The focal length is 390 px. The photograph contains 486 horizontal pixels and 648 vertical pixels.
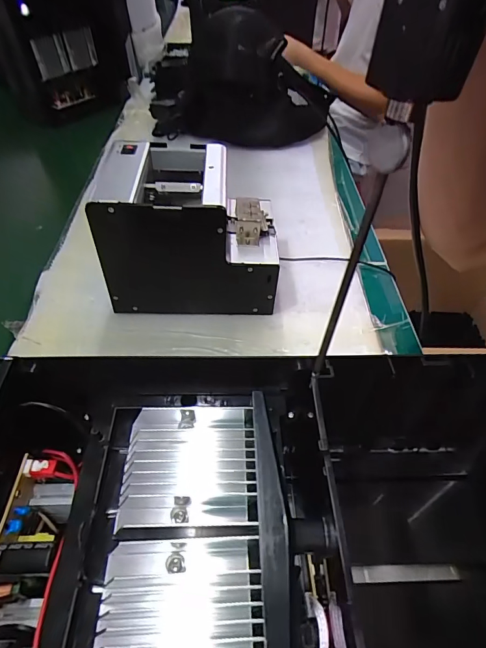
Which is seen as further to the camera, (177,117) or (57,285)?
(177,117)

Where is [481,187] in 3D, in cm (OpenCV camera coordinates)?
(14.4, -8.3, 23.6)

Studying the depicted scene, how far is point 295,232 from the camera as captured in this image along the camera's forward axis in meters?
0.560

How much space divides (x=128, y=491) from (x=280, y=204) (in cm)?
47.6

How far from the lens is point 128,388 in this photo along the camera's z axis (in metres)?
0.257

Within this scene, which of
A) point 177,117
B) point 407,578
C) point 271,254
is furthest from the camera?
point 177,117

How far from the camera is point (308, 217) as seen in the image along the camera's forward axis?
0.587m

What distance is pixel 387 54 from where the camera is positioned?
126 mm

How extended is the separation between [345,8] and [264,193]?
1219mm

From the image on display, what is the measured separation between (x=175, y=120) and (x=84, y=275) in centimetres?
41.4

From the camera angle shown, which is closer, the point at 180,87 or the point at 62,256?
the point at 62,256

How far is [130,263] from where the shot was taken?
1.292 feet

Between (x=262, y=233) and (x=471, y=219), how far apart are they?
21.0cm

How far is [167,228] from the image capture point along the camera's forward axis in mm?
363

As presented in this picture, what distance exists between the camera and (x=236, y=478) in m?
0.232

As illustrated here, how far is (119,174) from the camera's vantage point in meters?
0.416

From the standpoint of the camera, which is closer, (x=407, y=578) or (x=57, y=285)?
(x=407, y=578)

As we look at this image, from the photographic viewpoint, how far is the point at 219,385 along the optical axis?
10.40 inches

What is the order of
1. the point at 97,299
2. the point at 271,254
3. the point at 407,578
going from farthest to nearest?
the point at 97,299 > the point at 271,254 > the point at 407,578

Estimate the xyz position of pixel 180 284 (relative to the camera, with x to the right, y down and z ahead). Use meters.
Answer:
(-0.067, -0.043, 0.417)

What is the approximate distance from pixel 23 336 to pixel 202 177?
0.260 m

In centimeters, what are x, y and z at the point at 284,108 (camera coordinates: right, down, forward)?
(7.6, -39.1, 70.7)

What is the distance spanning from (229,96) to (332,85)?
51.0cm
